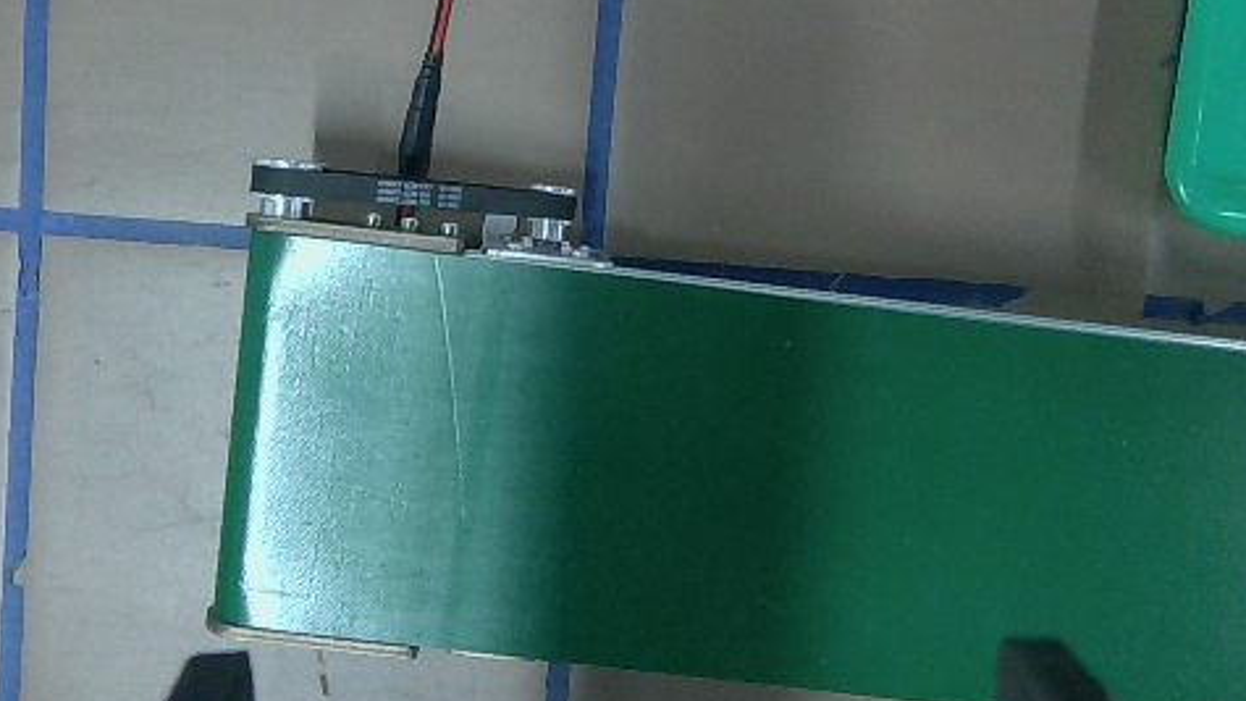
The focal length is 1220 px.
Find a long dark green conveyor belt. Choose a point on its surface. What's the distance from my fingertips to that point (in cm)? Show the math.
Where the fingertips would meet: at (615, 672), depth ≈ 16.0 cm
Long dark green conveyor belt: at (628, 468), depth ≈ 45.2 cm
Forward = object depth - fingertip depth = 45.2 - 16.0 = 29.2 cm
Right of the fingertips ≈ 2.7 cm
Down from the fingertips ≈ 2.9 cm
Total distance = √(forward² + right² + down²) = √(29.2² + 2.7² + 2.9²) = 29.5 cm
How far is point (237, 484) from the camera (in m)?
0.452
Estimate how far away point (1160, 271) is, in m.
0.521
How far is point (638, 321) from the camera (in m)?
0.448
